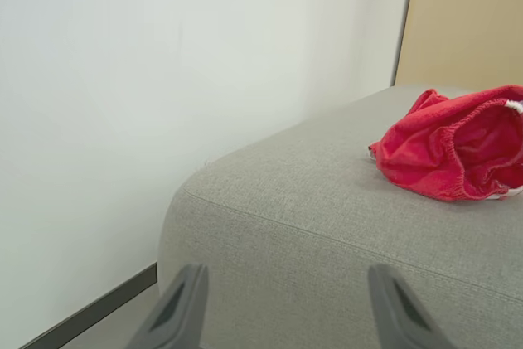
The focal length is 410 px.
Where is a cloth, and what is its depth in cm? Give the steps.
Position in the image: (457, 153)
Opposite edges: (465, 95), (469, 200)
Size in pixels = √((469 − 465)² + (200 − 95)²) = 105 px
Real size ≈ 11.1 cm
Depth = focal length × real size / size in pixels = 410 × 11.1 / 105 = 43.3 cm
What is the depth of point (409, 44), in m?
1.737
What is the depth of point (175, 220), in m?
0.528
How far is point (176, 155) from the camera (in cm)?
81.2
